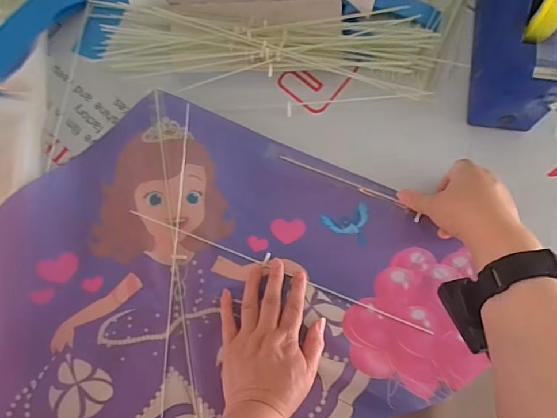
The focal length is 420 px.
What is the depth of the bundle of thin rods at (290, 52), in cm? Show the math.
Opposite edges: (108, 30), (437, 56)
Actual span ≈ 38.8 cm
Span in the image = sqrt((437 - 108)^2 + (56 - 30)^2) = 330 px
Depth = focal length * actual span / span in the image = 420 * 38.8 / 330 = 49.4 cm
